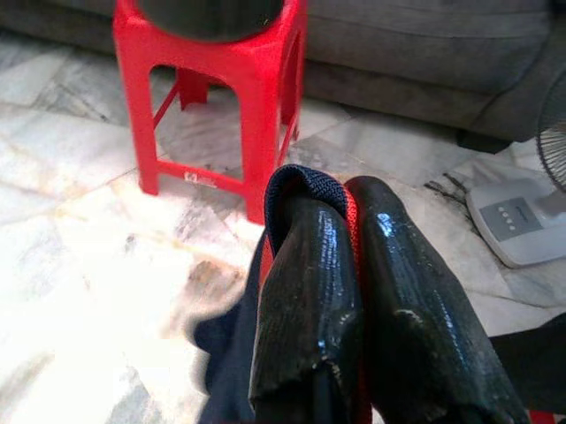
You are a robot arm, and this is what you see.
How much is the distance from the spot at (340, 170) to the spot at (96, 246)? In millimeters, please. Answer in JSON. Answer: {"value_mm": 620}
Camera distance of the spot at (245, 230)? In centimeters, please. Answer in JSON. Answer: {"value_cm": 84.0}
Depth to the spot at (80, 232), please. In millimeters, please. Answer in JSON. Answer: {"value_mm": 793}
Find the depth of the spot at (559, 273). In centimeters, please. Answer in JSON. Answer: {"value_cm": 88.3}
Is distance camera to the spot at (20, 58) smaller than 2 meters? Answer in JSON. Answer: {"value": true}
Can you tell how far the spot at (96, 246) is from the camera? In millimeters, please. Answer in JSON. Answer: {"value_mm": 782}
